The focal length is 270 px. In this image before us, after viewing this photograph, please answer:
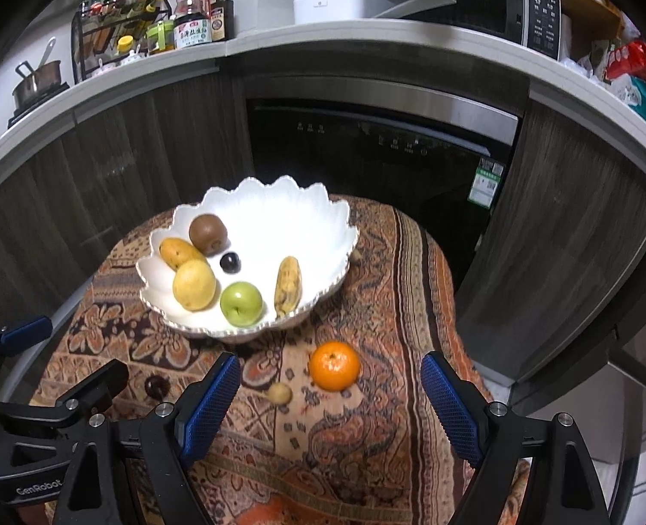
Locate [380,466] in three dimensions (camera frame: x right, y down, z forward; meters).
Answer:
(0.050, 0.176, 0.176)

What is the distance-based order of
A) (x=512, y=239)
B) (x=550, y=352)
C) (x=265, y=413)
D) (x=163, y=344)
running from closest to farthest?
(x=265, y=413) < (x=163, y=344) < (x=512, y=239) < (x=550, y=352)

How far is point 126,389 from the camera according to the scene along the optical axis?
0.715ft

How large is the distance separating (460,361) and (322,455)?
17.5cm

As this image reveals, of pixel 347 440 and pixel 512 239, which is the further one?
pixel 512 239

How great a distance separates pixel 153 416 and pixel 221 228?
32.8 cm

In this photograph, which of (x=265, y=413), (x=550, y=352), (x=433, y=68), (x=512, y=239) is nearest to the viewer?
(x=265, y=413)

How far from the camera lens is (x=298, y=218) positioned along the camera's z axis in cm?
39.2

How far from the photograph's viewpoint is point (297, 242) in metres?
0.375

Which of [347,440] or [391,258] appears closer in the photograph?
[347,440]

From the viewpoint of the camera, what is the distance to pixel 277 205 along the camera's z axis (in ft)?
1.336

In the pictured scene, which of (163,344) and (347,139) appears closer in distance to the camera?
(163,344)

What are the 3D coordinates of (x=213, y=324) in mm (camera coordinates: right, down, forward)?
(-127, 70, 282)

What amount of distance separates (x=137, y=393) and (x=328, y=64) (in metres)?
0.592

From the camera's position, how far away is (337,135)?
49.5cm

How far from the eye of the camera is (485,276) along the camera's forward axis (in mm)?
478

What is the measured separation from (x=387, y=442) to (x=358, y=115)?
1.667 ft

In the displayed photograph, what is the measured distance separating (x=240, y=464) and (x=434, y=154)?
0.508 metres

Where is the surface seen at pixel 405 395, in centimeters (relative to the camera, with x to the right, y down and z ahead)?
(8.0, 12.9, 22.7)

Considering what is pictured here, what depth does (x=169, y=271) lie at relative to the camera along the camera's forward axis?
12.55 inches

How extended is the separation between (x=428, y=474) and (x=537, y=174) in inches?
17.22

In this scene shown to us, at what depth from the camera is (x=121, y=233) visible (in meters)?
0.468

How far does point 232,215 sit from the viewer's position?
0.403 meters
